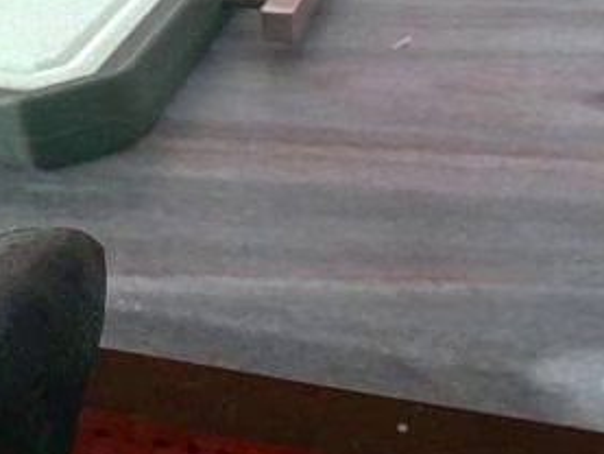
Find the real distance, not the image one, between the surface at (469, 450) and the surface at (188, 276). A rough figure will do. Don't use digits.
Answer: eight centimetres
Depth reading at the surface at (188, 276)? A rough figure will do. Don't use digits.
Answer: twenty-one centimetres
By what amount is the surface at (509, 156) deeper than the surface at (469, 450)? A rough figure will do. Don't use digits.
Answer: four centimetres
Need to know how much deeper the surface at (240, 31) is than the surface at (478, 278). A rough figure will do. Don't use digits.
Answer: eleven centimetres
